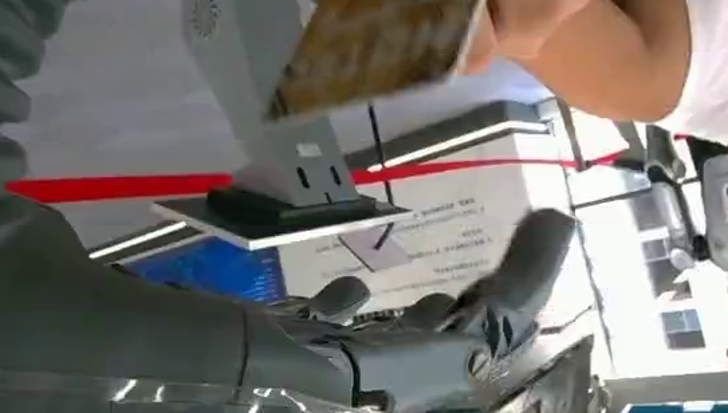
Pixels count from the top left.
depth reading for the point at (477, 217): 18.4 ft
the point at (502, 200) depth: 17.9 ft
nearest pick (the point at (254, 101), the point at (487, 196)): the point at (254, 101)
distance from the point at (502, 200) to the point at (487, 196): 0.5 ft
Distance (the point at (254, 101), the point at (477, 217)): 15.1 ft
